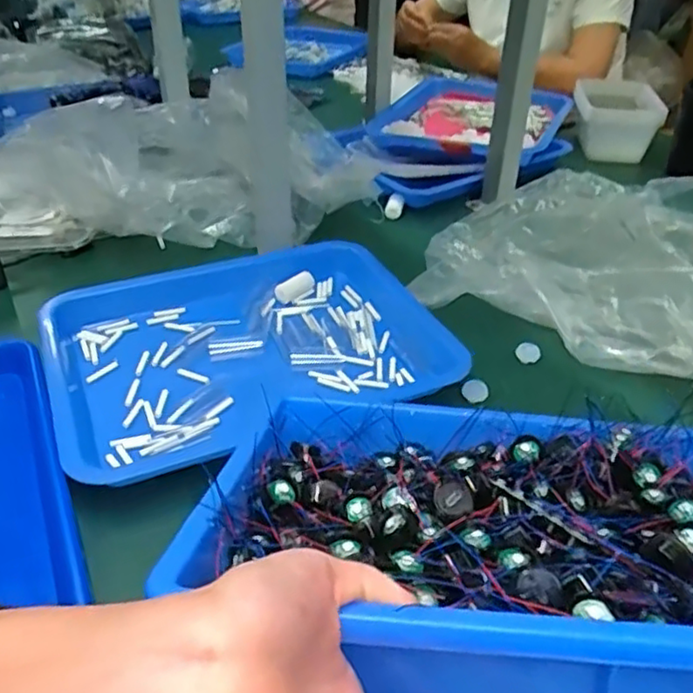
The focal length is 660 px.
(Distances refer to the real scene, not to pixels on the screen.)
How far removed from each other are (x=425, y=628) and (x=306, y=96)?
1.185 metres

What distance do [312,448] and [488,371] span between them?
0.235 m

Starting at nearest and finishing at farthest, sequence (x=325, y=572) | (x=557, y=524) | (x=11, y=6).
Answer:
1. (x=325, y=572)
2. (x=557, y=524)
3. (x=11, y=6)

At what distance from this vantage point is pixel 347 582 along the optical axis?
0.835ft

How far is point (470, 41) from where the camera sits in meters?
1.329

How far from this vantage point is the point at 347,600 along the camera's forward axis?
0.251 metres

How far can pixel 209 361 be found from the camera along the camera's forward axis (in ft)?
1.948

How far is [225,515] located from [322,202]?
50.5 centimetres

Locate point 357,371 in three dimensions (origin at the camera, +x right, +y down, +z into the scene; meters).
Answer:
(0.010, 0.022, 0.586)

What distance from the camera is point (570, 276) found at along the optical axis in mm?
651

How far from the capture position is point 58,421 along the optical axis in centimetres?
52.9

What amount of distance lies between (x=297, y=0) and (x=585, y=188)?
199.2cm

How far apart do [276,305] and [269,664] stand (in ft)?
1.616

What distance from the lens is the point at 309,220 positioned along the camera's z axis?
30.81 inches

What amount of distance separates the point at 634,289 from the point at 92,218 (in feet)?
1.918

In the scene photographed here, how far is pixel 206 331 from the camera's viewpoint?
2.027 feet

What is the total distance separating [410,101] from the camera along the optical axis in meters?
1.130

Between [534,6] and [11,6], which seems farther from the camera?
[11,6]

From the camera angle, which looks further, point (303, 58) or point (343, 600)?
point (303, 58)

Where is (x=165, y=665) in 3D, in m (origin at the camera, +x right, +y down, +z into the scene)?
(-0.052, 0.092, 0.189)

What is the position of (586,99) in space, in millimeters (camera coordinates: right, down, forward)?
(406, -418, 1110)

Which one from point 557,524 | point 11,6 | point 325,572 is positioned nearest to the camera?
point 325,572
